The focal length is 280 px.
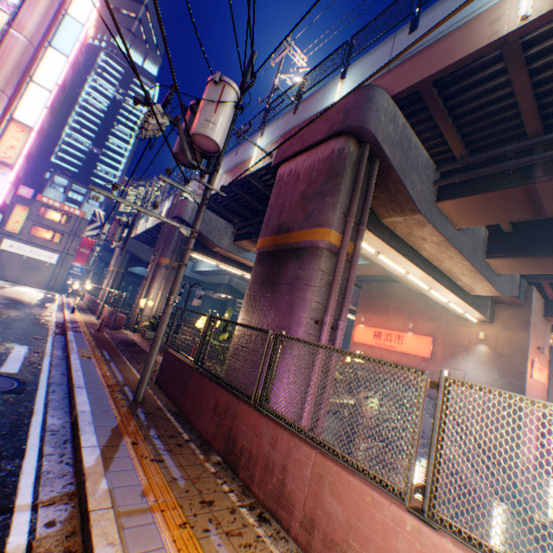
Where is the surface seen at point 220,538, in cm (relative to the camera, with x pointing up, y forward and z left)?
(-282, 297, 60)

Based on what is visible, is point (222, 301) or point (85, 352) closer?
point (85, 352)

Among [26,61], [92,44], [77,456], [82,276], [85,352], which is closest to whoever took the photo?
[77,456]

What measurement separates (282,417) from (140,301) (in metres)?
16.3

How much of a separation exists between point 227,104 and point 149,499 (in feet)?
24.8

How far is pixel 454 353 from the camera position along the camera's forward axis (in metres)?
19.0

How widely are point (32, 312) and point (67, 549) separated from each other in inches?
731

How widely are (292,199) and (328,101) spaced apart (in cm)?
454

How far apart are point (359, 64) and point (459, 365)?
732 inches

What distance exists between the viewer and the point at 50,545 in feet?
8.59

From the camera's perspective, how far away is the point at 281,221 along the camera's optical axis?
855cm

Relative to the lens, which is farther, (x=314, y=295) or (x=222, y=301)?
(x=222, y=301)

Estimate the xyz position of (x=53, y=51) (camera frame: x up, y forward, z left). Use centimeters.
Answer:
(1815, 2230, 1801)

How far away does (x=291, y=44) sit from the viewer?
16.5 meters

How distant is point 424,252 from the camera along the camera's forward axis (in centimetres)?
1155

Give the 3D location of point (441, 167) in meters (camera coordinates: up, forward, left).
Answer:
(3.68, 9.30, -5.53)

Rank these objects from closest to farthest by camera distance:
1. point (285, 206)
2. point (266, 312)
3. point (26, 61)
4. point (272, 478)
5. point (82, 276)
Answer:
point (272, 478), point (266, 312), point (285, 206), point (26, 61), point (82, 276)

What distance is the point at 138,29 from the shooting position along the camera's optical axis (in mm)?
79500

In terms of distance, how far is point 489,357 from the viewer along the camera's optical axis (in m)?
17.5

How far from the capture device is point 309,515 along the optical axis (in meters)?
3.13

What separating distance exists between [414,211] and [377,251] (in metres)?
2.42

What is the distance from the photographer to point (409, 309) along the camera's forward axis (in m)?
22.2

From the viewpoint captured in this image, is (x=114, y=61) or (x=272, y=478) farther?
(x=114, y=61)
